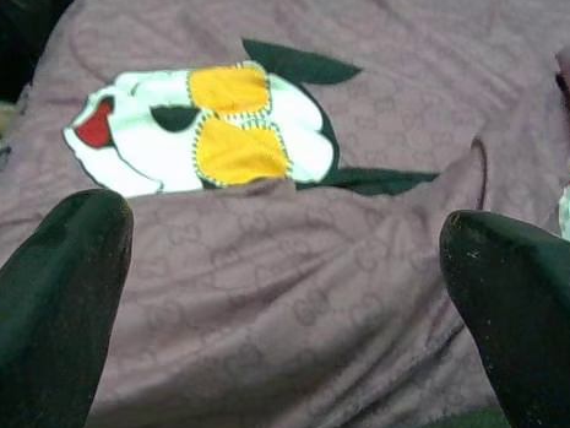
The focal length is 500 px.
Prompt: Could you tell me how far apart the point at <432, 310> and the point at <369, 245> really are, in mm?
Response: ~39 mm

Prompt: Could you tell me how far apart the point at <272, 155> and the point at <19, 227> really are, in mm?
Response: ~160 mm

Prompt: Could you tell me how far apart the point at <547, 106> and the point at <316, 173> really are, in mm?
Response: ~152 mm

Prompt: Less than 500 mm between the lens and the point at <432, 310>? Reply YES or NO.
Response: YES

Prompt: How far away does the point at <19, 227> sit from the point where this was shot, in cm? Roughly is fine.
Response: Somewhere near 27 cm.

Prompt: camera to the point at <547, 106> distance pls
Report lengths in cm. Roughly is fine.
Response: Approximately 32 cm.

